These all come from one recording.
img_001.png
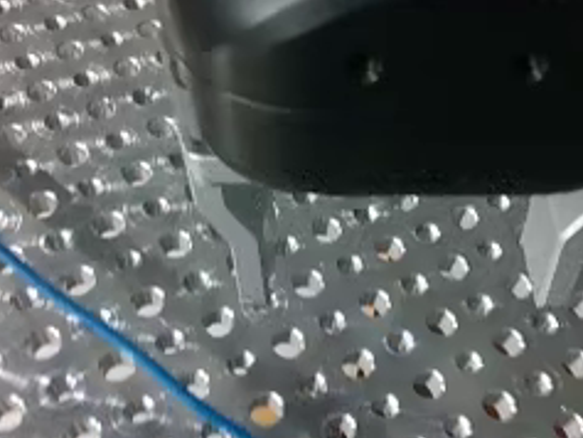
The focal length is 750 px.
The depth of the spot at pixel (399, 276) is 0.219 metres.
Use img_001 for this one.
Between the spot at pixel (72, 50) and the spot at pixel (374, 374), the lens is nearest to the spot at pixel (374, 374).
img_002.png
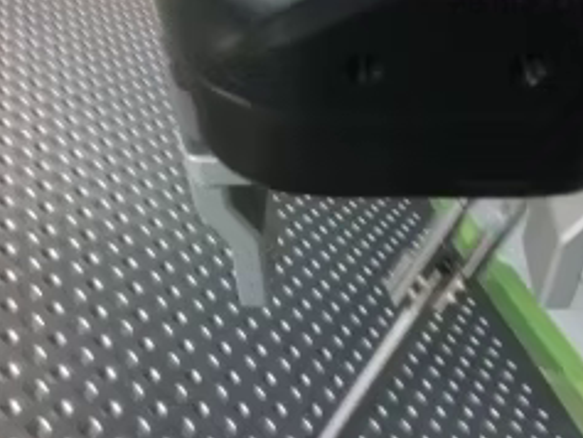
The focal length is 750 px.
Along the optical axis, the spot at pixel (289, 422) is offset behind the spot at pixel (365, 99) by 0.272 metres.
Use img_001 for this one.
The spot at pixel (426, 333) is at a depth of 0.209 metres.
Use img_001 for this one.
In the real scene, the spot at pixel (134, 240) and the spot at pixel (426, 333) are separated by 0.088 metres, point to point.
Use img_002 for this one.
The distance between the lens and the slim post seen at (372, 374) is 0.309 metres.
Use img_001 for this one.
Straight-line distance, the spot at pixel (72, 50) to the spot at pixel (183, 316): 0.108 metres.
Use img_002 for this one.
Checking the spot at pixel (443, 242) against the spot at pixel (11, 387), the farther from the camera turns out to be the spot at pixel (11, 387).
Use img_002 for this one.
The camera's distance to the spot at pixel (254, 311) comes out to 0.414 metres.
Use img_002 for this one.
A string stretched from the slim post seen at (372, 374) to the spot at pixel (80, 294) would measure 0.155 metres.
